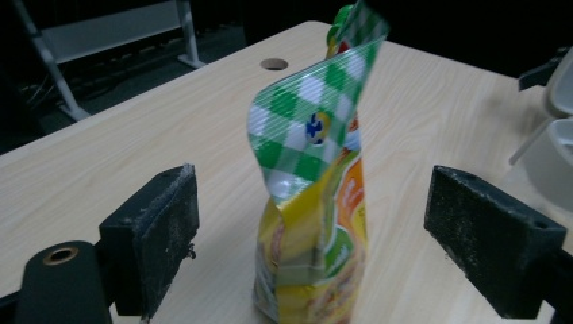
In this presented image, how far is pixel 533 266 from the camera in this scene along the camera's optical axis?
6.2cm

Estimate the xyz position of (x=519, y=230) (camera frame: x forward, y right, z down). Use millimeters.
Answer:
(62, 50, 15)

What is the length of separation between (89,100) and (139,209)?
189.4 centimetres

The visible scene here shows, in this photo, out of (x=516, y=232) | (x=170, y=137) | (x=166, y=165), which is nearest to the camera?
(x=516, y=232)

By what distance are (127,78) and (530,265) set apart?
2084 millimetres

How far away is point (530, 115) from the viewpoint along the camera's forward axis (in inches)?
17.27

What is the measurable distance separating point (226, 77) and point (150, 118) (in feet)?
0.480

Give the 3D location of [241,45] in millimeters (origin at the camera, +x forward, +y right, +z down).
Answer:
(2214, -334, -881)

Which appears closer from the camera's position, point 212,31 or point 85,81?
point 85,81

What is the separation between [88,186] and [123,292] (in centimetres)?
28.3

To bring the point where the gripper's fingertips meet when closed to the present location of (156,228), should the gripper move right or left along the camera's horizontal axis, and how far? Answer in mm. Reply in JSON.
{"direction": "left", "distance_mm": 42}

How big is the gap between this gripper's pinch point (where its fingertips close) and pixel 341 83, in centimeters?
4.6

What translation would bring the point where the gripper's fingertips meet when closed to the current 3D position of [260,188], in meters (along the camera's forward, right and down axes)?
(0.194, -0.037, 0.022)

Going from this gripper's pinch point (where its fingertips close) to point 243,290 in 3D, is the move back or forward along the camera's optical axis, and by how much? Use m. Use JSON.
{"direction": "forward", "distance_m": 0.116}

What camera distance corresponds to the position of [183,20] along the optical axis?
1.759 meters

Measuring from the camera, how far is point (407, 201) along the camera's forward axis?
0.303 meters

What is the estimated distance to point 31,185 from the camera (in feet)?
0.966

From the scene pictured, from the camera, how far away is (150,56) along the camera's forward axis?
6.678 ft

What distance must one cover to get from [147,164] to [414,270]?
0.289m

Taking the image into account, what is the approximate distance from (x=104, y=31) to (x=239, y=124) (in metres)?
1.528

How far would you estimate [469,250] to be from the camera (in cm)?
7.7

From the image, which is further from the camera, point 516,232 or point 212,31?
point 212,31

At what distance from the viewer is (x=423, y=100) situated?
1.492ft

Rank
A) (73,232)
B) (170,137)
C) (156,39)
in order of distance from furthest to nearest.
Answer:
(156,39) > (170,137) > (73,232)

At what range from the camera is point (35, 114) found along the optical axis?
1509 mm

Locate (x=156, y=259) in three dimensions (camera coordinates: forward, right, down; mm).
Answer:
(71, -31, 24)

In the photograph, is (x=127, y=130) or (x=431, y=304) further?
(x=127, y=130)
